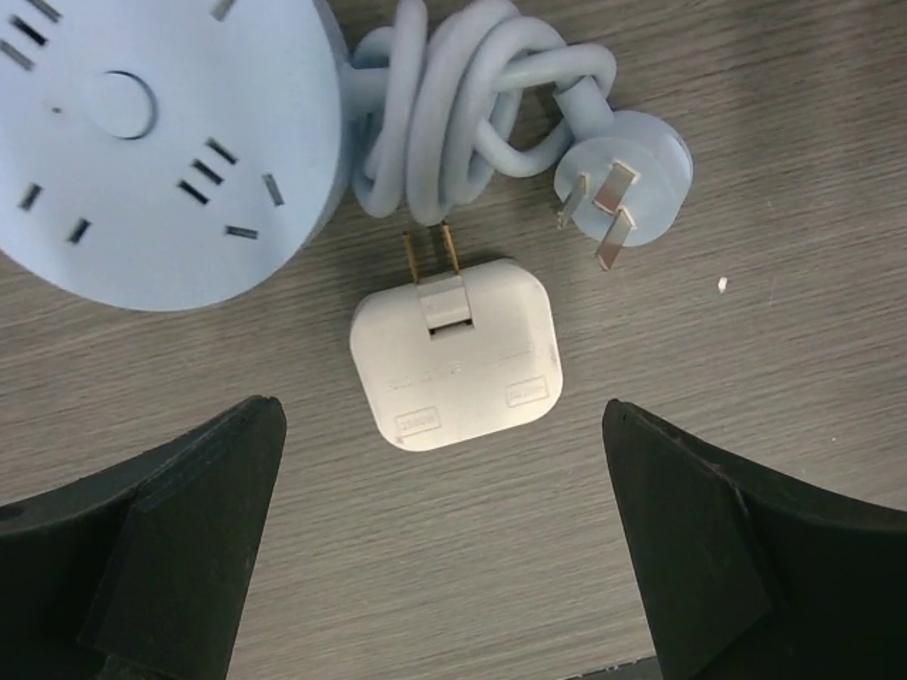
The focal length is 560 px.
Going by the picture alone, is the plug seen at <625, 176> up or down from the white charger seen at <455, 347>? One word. Up
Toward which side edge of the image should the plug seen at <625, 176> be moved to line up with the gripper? Left
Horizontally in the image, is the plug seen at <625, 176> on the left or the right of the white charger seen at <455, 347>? Right
